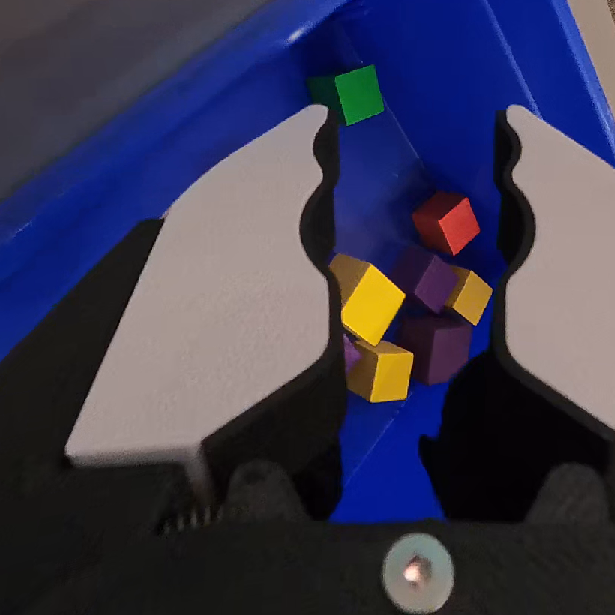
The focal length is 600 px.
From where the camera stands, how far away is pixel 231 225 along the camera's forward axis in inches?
3.75

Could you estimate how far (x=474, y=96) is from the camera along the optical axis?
21.6 centimetres

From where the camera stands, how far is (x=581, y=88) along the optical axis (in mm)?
180

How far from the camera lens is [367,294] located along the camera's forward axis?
245mm

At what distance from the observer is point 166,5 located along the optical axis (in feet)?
0.66

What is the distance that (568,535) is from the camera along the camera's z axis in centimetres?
5.5

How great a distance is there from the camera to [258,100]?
0.743 ft
